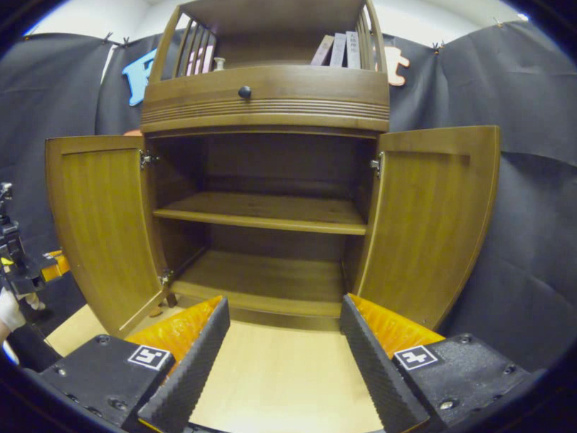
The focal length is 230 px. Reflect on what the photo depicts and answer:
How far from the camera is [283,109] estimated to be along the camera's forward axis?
38.8 cm

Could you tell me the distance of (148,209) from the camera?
1.638 ft

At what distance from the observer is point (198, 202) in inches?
24.49

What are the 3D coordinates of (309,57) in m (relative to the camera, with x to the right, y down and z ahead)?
(0.084, -0.667, 0.642)

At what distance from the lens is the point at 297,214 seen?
1.838ft

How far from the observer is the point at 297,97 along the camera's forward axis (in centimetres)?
37.8

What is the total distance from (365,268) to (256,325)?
385 millimetres

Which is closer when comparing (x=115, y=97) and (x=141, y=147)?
(x=141, y=147)

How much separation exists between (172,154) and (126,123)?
49.3 centimetres

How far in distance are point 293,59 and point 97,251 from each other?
35.50 inches

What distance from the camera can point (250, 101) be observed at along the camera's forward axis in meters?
0.389

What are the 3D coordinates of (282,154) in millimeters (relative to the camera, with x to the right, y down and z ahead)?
(-22, -249, 781)

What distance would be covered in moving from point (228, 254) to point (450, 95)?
138.1 centimetres

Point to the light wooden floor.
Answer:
[282, 377]

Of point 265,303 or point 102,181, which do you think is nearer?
point 102,181

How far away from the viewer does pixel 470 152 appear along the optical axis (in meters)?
0.149

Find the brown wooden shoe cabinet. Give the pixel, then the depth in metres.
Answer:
(265,102), 0.387 metres

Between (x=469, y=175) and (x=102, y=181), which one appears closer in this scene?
(x=469, y=175)

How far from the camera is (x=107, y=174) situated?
0.344 meters
